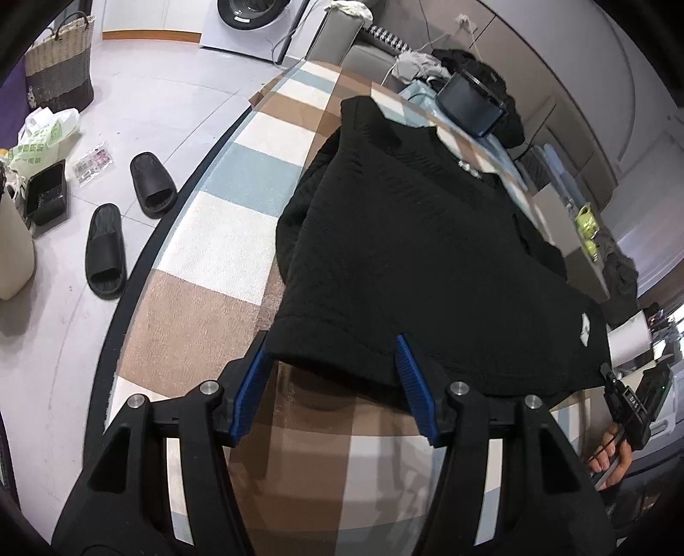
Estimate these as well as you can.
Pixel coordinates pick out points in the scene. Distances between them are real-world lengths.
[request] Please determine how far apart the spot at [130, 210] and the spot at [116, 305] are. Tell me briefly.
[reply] My estimate is 32.6 cm.
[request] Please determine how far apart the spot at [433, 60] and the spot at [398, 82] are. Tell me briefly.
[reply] My estimate is 29.3 cm.
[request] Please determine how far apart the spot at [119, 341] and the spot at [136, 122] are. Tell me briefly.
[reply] My estimate is 97.8 cm.
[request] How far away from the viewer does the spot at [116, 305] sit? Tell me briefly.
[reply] About 52.7 cm.
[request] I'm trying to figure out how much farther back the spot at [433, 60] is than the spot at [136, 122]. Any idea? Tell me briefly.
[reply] My estimate is 38.4 cm.
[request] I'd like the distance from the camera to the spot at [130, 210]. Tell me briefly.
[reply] Its depth is about 66.2 cm.
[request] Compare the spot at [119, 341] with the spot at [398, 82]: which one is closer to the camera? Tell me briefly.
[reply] The spot at [119, 341] is closest.
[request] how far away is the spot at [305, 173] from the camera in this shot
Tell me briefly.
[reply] 22.3 cm.
